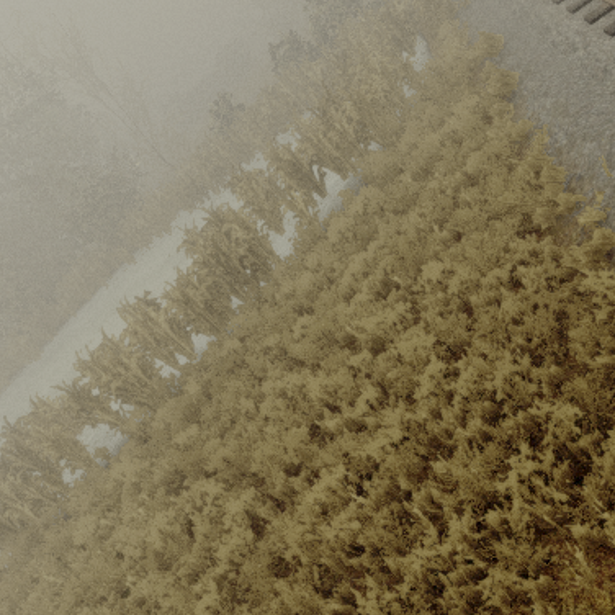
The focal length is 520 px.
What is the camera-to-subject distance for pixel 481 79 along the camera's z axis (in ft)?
41.1

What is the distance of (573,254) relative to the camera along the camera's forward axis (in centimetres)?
622

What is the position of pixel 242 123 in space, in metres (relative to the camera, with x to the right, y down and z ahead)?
(-2.99, -8.43, 24.74)

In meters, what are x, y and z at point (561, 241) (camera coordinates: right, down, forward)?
(3.45, -0.88, 7.16)

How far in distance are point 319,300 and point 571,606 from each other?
6916 mm

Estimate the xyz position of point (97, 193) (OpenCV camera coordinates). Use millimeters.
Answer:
(-11590, -6180, 29254)

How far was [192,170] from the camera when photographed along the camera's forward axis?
94.7 feet

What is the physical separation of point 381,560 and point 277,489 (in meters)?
2.07

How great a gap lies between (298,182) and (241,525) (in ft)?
31.4

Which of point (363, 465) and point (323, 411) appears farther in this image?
point (323, 411)

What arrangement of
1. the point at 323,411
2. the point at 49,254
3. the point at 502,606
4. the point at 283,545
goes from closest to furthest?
the point at 502,606
the point at 283,545
the point at 323,411
the point at 49,254

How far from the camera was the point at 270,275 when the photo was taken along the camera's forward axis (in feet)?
41.8

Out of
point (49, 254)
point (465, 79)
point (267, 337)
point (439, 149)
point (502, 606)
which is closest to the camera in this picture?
point (502, 606)

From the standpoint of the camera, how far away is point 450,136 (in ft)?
37.8

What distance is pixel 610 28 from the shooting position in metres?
8.93

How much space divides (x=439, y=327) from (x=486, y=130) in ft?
17.5

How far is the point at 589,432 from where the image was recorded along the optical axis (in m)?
5.06

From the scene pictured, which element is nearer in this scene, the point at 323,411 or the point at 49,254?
the point at 323,411

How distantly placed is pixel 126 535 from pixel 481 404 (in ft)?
21.8

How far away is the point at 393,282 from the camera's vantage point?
9.05 meters

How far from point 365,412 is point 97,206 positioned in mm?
26364

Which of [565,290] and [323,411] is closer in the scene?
[565,290]

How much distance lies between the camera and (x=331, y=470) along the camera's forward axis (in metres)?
6.87
